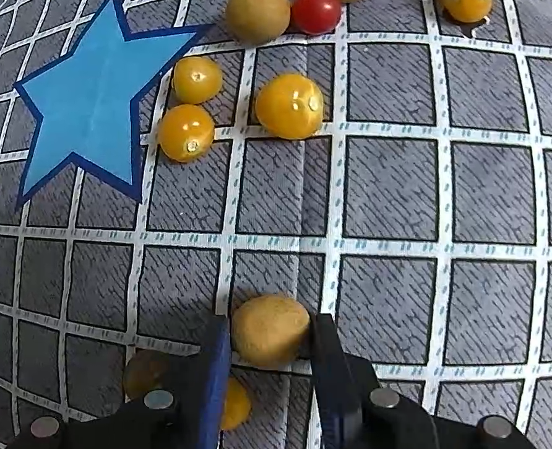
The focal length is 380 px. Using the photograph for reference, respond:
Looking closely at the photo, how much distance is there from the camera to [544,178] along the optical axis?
0.116 meters

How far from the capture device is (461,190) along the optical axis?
0.123 meters

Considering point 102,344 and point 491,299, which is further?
point 102,344

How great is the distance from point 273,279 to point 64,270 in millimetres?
100

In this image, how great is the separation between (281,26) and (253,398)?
0.142 m

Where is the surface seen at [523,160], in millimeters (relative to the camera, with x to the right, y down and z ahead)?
(92, -24, 119)

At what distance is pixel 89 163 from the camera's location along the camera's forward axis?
161 mm

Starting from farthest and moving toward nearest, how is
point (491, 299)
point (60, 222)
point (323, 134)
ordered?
point (60, 222)
point (323, 134)
point (491, 299)

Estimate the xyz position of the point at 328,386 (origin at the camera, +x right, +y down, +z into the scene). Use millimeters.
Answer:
(12, 37, 80)

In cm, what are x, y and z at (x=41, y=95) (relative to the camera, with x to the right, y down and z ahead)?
(-13.4, -7.5, 18.0)

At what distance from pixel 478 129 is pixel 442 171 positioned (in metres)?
0.023

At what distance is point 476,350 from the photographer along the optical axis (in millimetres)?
114

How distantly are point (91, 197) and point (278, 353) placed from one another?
109 mm

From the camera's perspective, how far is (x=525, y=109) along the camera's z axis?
0.121 metres

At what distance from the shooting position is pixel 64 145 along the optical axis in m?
0.168

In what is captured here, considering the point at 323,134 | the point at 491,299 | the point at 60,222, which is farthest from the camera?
the point at 60,222

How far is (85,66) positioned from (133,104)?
1.94 inches

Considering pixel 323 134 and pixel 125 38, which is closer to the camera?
pixel 323 134

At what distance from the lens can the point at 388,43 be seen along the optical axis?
0.138m

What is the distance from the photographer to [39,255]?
0.161 meters

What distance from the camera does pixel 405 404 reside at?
0.234ft

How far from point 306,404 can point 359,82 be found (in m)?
0.121

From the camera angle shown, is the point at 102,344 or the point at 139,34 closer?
the point at 102,344
